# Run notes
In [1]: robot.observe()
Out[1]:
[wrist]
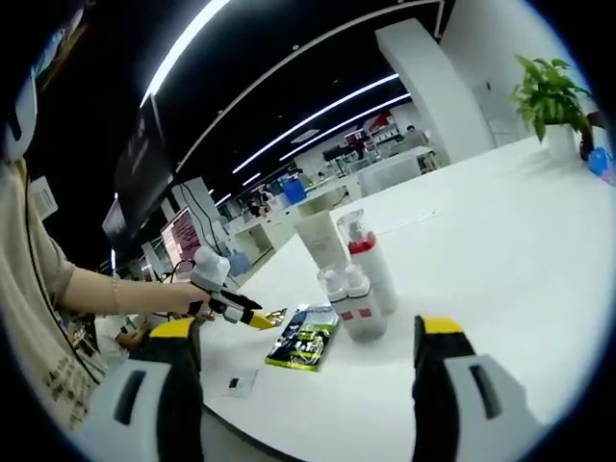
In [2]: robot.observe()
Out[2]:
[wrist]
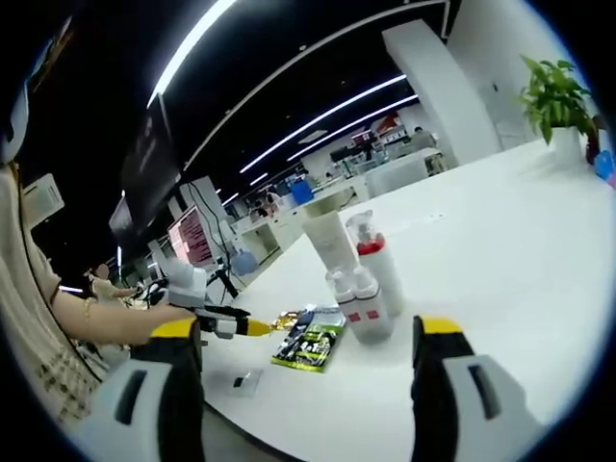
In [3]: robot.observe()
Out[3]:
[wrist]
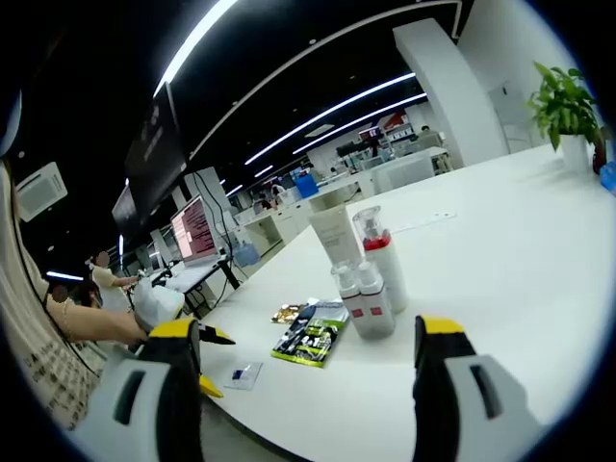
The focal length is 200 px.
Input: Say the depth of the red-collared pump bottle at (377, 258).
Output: 25.5 centimetres
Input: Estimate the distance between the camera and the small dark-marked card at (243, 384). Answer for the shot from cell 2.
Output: 25.8 centimetres
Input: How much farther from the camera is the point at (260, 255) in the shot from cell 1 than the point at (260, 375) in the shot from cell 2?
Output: 381.9 centimetres
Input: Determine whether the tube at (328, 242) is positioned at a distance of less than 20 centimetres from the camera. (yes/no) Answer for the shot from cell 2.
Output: No
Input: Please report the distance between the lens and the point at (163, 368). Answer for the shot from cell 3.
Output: 5.0 centimetres
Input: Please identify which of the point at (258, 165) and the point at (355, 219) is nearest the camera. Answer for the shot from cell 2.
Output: The point at (355, 219)
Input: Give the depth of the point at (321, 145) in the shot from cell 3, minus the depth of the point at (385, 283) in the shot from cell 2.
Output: 484.5 centimetres
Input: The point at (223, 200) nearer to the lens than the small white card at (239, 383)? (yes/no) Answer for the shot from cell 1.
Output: No
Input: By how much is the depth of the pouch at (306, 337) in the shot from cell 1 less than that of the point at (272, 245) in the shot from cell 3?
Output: 392.5 centimetres
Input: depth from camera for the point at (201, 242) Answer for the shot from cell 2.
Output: 65.7 centimetres
